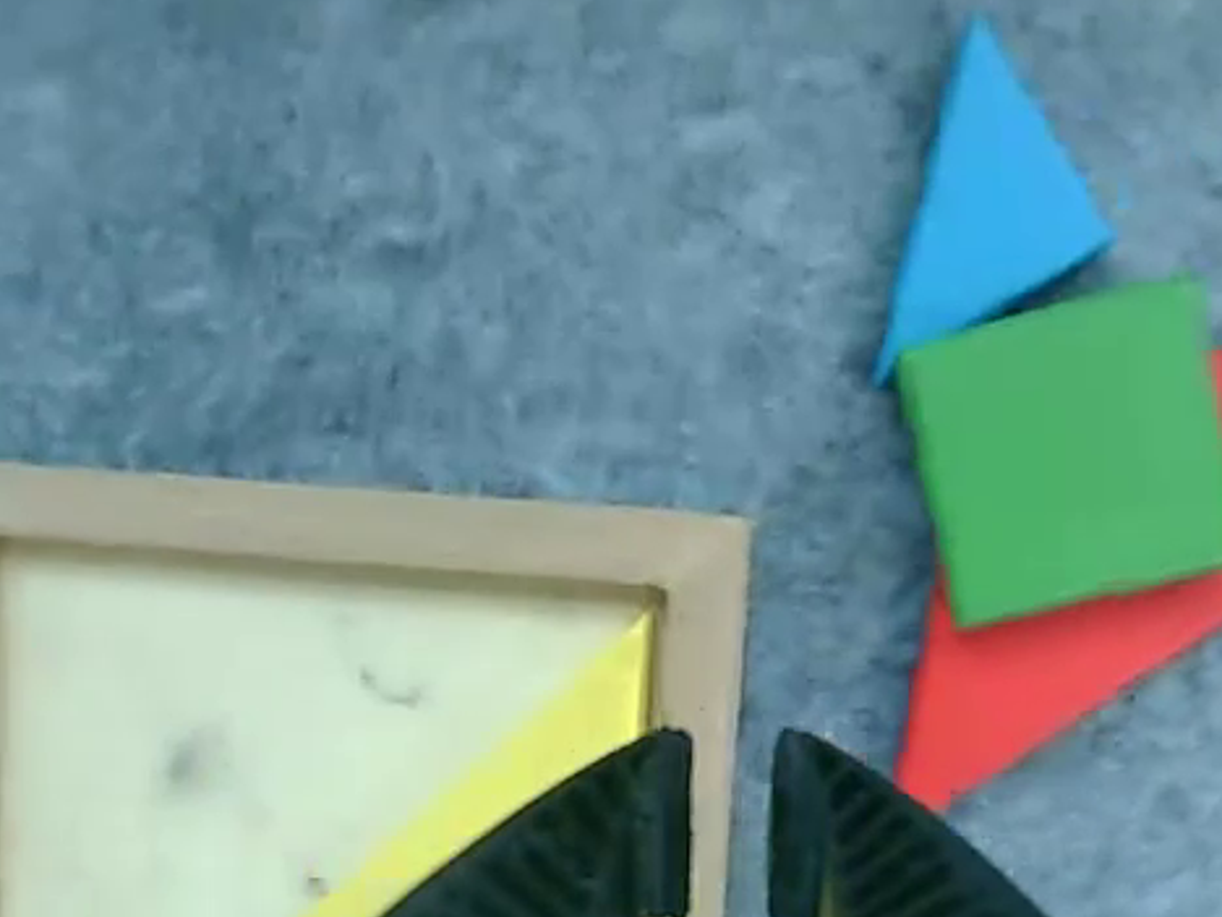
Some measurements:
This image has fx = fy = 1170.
### Depth reading at the large yellow triangle seen at [599, 714]?
[a] 34.1 cm
[b] 16.0 cm
[c] 3.5 cm
[d] 7.5 cm
b

### check: width of the green square seen at [1064, 419] < 2 cm?
[a] Yes
[b] No
b

### Please tell me the depth of the green square seen at [1064, 419] as seen from the camera.
[a] 13.8 cm
[b] 8.9 cm
a

### What's the z-distance of the light blue triangle seen at [1006, 218] from the camera?
[a] 5.8 cm
[b] 14.7 cm
[c] 23.4 cm
[d] 9.3 cm
b

